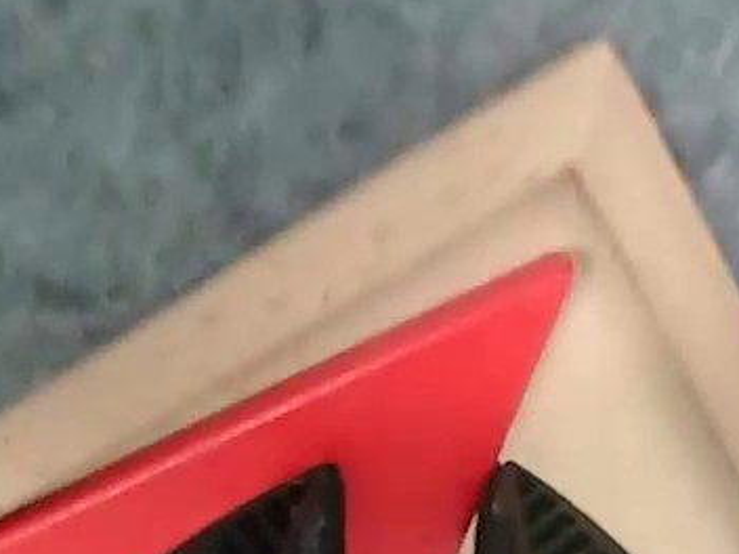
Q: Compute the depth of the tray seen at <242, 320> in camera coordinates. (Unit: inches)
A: 4.9
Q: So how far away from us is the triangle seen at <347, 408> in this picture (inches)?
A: 5.1
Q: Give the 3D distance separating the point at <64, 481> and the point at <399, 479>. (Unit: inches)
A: 1.9
